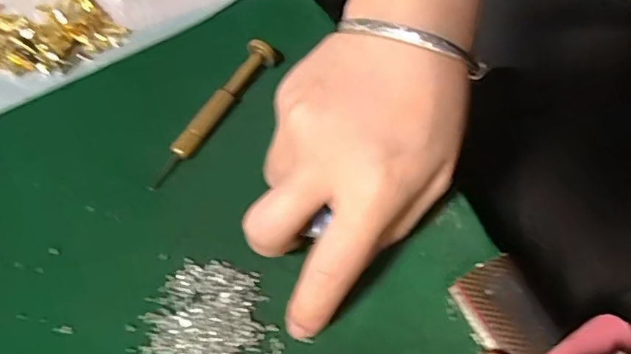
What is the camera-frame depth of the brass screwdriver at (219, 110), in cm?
28.2
